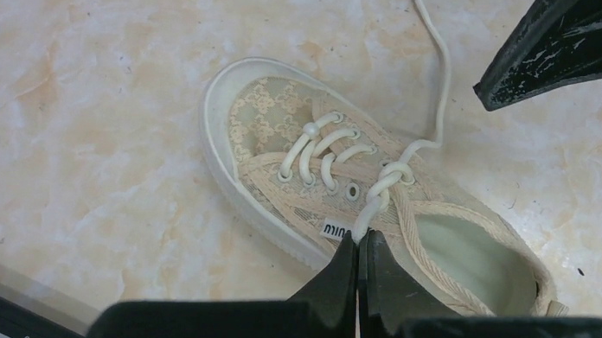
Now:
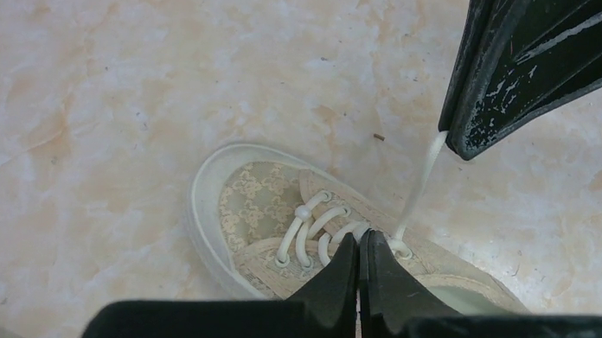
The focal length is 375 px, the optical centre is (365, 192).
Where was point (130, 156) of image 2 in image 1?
[115, 99]
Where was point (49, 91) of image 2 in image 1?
[34, 39]
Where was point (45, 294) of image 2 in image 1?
[39, 233]
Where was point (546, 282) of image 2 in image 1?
[545, 214]
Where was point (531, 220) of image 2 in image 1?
[531, 151]
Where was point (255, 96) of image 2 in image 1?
[239, 35]
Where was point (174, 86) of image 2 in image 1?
[156, 29]
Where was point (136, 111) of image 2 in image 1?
[119, 56]
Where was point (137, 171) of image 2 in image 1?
[122, 114]
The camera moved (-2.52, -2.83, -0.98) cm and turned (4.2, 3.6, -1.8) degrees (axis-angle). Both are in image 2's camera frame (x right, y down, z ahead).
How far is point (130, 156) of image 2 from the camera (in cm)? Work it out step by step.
Match in image 1: (115, 99)
Lens distortion: small
Without the rotation = (115, 99) rotated by (-4.2, -3.6, 1.8) degrees = (87, 116)
Parallax in x = 87 - 130 = -43 px
Pixels from centre = 87 - 365 = -278 px
Depth = (focal length × move right - pixels from centre × move ahead) / parallax = (375 × (-2.52) - (-278) × (-0.98)) / (-43) = (-945 - 272.44) / (-43) = -1217.44 / (-43) = 28.3 cm
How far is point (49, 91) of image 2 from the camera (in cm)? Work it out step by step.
Match in image 1: (34, 39)
Lens distortion: small
Without the rotation = (34, 39) rotated by (-4.2, -3.6, 1.8) degrees = (5, 51)
Parallax in x = 5 - 49 = -44 px
Pixels from centre = 5 - 365 = -360 px
Depth = (focal length × move right - pixels from centre × move ahead) / parallax = (375 × (-2.52) - (-360) × (-0.98)) / (-44) = (-945 - 352.8) / (-44) = -1297.8 / (-44) = 29.5 cm
